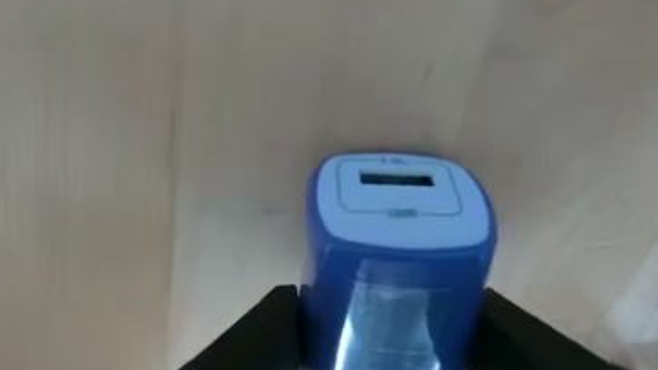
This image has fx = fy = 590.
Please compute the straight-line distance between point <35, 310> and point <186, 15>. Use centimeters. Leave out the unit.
7.6
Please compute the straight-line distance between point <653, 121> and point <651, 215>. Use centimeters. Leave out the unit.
2.1
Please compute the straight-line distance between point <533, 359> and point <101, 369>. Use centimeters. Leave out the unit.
10.3
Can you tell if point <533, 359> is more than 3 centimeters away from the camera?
yes
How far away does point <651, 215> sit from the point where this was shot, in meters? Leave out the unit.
0.113
